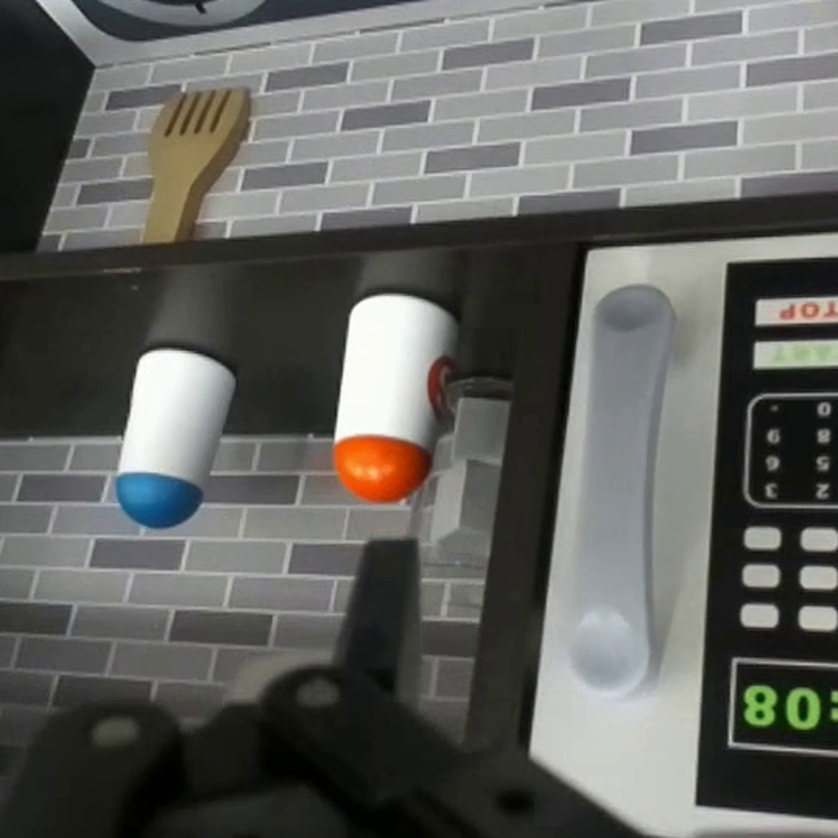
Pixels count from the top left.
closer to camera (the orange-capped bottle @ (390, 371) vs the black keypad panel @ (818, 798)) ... the black keypad panel
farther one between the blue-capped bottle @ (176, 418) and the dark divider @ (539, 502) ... the blue-capped bottle
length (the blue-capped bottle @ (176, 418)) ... 6.1 centimeters
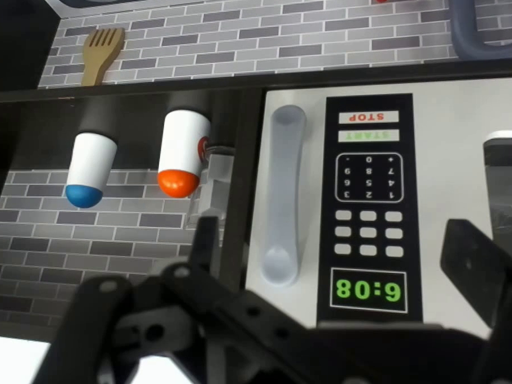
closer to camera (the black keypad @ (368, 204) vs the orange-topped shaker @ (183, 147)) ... the black keypad
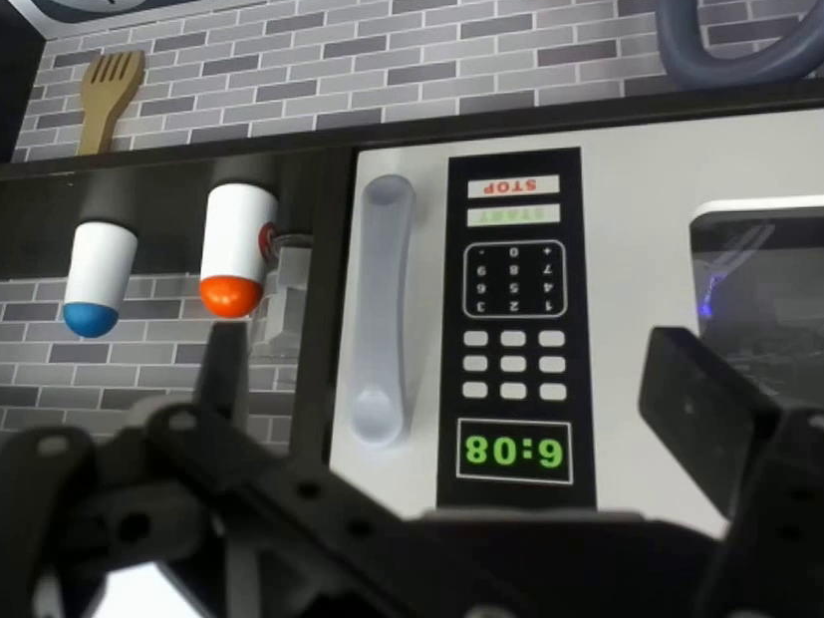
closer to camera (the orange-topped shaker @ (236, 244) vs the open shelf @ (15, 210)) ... the orange-topped shaker
